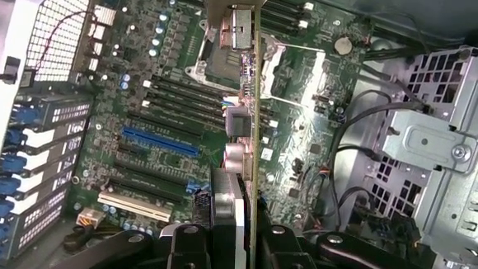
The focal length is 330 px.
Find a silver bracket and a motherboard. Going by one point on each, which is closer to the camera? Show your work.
Silver bracket: pixel (420, 140), depth ≈ 29.8 cm
Motherboard: pixel (166, 79), depth ≈ 37.1 cm
Depths: 29.8 < 37.1
Closer to the camera: silver bracket
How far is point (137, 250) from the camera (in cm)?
9.4
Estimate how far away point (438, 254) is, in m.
0.288
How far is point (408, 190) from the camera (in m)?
0.328
